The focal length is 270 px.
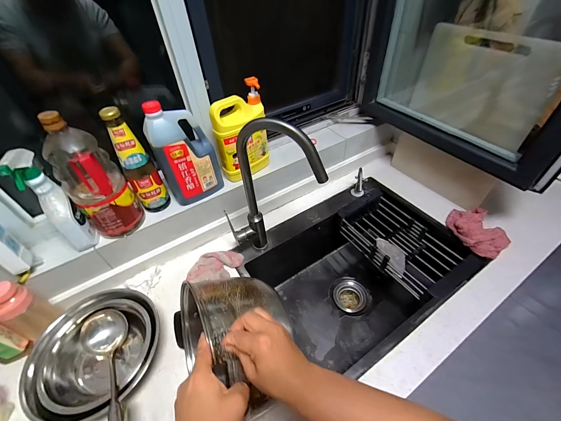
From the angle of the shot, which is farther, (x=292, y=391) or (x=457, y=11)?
(x=457, y=11)

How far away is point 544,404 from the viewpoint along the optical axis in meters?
1.069

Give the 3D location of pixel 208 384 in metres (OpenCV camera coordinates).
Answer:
(-0.078, 0.188, 0.288)

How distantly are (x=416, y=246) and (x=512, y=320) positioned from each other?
0.834 metres

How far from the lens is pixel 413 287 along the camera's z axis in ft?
2.365

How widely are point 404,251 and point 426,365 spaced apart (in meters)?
0.346

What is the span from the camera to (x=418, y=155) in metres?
0.864

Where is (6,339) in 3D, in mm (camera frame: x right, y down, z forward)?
(-552, 260, 537)

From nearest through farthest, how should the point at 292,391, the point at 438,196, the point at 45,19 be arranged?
the point at 292,391 < the point at 438,196 < the point at 45,19

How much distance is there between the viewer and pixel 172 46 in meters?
0.576

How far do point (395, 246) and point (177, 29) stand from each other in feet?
2.646

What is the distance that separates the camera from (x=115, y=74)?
105.7 cm

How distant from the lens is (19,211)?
23.51 inches

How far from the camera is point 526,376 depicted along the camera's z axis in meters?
1.108

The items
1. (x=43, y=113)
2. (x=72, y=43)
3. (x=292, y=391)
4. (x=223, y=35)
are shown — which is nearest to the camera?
(x=292, y=391)

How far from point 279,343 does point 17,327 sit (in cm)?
57.0

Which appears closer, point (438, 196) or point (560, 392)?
point (438, 196)

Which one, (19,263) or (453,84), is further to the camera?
(453,84)

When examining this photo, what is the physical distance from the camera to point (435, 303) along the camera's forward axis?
635 mm

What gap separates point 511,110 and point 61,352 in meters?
1.498

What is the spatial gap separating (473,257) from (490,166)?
9.34 inches

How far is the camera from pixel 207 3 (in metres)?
0.616

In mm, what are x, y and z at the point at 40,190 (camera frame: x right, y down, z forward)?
(-473, -39, 526)
